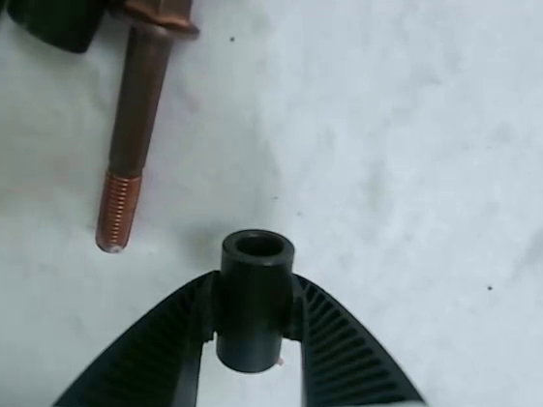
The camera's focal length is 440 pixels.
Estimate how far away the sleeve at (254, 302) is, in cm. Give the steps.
Real span ≈ 4.2 cm
Endpoints: (245, 372), (265, 231)
Span in the image = √((265 - 245)² + (372 - 231)²) = 142 px
Depth = focal length × real span / span in the image = 440 × 4.2 / 142 = 13.0 cm
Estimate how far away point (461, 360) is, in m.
0.161
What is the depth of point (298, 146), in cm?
12.8
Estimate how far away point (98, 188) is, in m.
0.135
